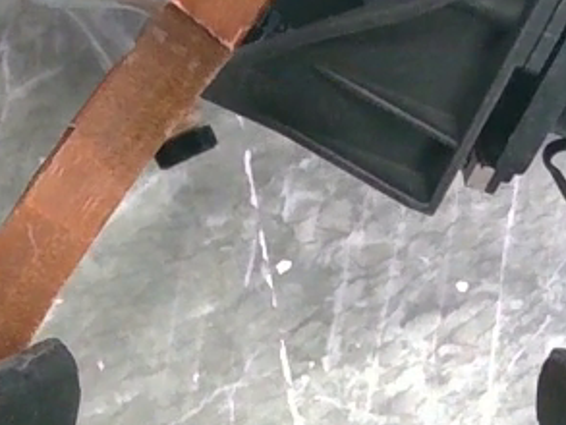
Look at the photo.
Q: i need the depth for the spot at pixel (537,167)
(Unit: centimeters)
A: 51.0cm
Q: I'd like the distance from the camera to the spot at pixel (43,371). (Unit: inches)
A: 5.3in
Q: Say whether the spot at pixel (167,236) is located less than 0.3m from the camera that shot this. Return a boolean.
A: false
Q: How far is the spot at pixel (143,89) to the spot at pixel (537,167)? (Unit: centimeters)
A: 39.5cm
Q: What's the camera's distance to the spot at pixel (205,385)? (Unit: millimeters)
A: 415mm
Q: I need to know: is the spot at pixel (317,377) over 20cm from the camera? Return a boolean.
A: true
